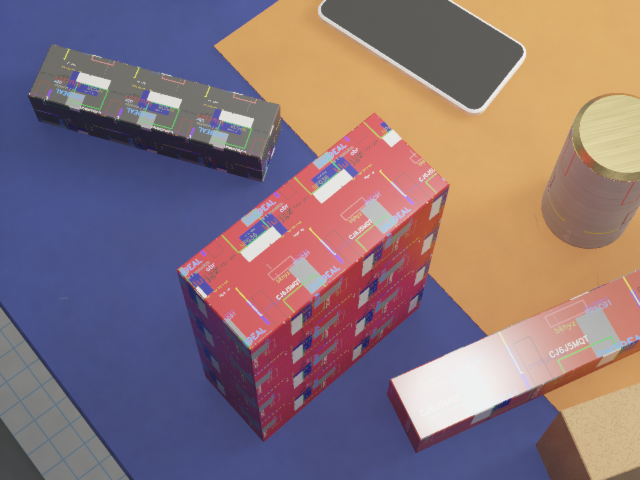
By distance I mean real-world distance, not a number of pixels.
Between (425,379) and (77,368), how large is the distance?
247 millimetres

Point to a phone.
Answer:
(431, 46)

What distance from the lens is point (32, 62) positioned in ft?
3.11

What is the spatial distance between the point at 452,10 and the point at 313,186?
0.34 metres

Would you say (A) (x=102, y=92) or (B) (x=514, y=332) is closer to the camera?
(B) (x=514, y=332)

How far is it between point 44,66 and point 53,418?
68.4cm

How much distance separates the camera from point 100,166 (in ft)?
3.00

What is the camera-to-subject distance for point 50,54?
0.91 metres

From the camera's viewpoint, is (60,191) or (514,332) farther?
(60,191)

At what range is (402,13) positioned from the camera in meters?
0.96

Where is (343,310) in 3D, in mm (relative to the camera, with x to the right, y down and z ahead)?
(14, 42, 720)

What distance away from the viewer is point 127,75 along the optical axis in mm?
898

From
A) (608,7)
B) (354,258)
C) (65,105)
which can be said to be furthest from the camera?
(608,7)

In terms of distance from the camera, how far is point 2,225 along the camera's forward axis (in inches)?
35.17

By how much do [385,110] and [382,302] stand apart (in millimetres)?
211

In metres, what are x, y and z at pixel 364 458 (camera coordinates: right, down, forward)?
(0.031, 0.151, 0.827)

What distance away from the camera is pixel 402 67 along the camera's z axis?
940mm

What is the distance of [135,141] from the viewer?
0.91 meters
